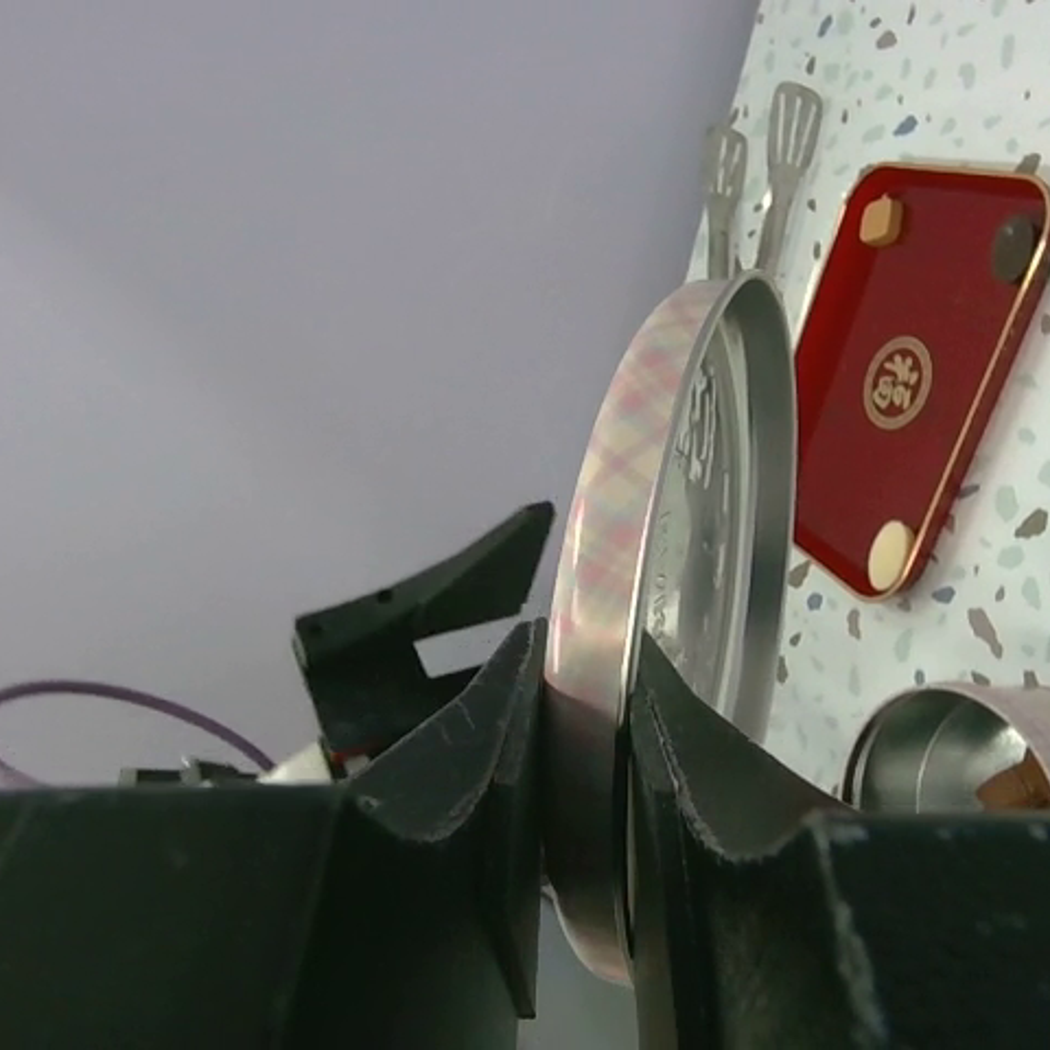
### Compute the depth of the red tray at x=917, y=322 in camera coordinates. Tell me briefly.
50.9 centimeters.

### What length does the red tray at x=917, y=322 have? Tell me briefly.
I'd guess 24.0 centimeters.

